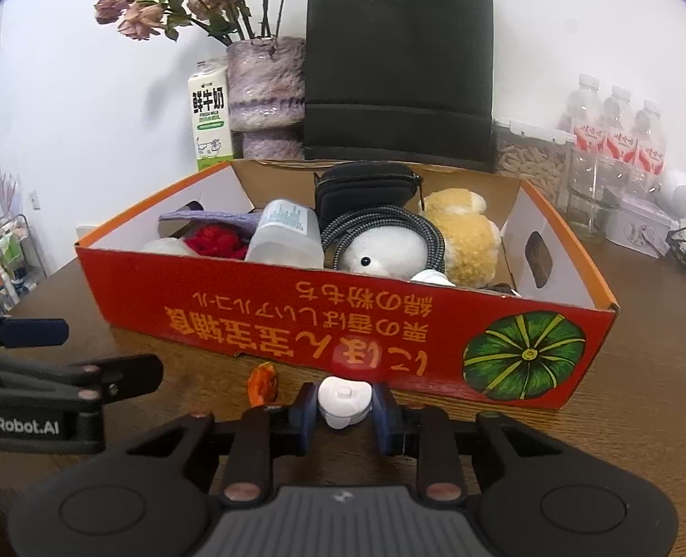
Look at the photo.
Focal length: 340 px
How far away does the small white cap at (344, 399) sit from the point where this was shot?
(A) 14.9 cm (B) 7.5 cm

A

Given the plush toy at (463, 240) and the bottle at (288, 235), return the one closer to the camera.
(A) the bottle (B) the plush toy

A

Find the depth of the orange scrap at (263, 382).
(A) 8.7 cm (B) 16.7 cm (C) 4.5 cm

B

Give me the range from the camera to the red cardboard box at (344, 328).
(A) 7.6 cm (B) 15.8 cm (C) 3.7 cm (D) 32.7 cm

B

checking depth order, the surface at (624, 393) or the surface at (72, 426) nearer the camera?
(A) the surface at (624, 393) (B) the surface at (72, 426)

B

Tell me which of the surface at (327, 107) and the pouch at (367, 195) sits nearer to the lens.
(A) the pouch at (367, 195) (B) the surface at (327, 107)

A

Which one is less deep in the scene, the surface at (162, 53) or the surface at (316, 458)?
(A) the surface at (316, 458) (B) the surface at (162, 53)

A

